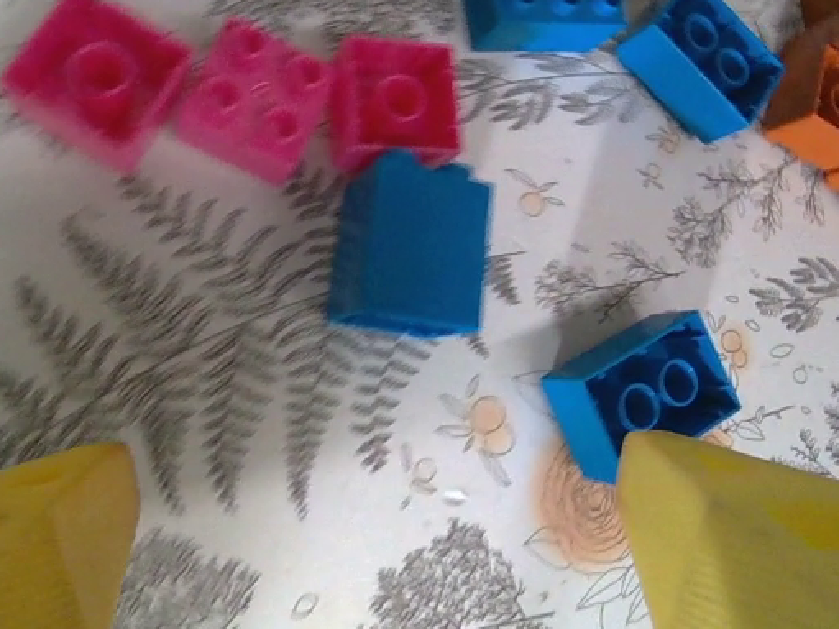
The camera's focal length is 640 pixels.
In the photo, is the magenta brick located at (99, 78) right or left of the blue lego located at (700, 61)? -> Left.
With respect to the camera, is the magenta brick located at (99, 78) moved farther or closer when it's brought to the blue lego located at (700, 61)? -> Farther.
